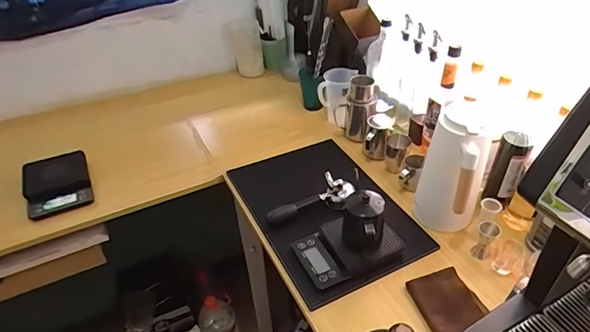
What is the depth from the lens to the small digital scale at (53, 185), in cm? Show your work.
Edge pixels: (22, 193), (90, 176)
Actual size parallel to the image plane ~ 16.0 cm
Apparent size = sqrt((90 - 22)**2 + (193 - 176)**2) = 70 px
Focal length ~ 390 px
Distance = focal length * actual size / apparent size = 390 * 16.0 / 70 = 89.1 cm
